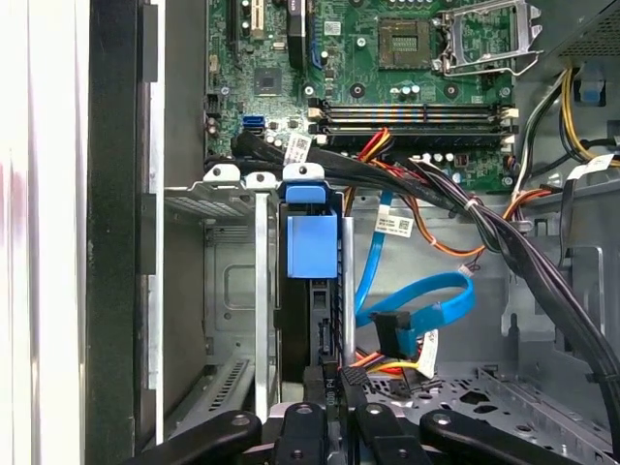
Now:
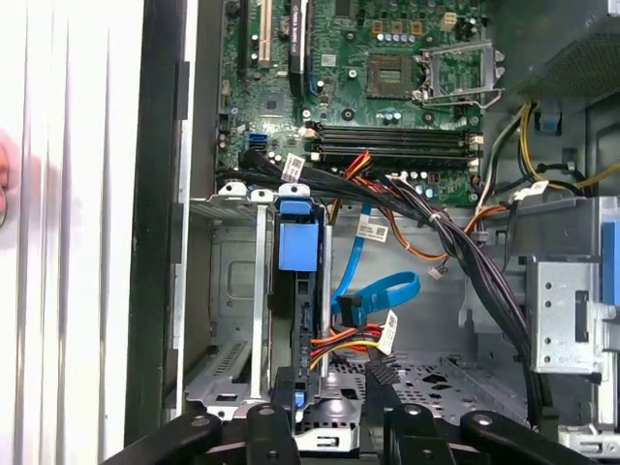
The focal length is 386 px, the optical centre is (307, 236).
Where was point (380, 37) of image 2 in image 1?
out of view
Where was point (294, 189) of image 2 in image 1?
[302, 170]
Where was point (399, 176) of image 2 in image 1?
[422, 159]
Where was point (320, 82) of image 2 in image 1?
[324, 53]
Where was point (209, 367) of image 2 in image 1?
[204, 398]
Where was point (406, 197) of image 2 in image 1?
[435, 182]
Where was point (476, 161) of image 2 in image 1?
[511, 138]
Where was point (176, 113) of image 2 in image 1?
[142, 74]
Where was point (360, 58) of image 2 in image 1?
[369, 24]
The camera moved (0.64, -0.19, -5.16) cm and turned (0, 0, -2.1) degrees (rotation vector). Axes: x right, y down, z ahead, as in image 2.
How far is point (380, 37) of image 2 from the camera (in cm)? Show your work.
Match in image 1: out of view, so can't triangulate
Depth ≈ 35.3 cm
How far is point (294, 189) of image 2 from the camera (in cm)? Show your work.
Match in image 1: (302, 170)
Lens distortion: small
Corrected for the turn = (302, 170) rotated by (0, 0, 2.1) degrees = (304, 170)
Parallax in y = 170 - 189 = -19 px
Pixels from centre = 170 - 236 = -66 px
Depth = (focal length × move down - pixels from centre × move ahead) / parallax = (386 × (-0.19) - (-66) × (-5.16)) / (-19) = (-73.34 - 340.56) / (-19) = -413.9 / (-19) = 21.8 cm
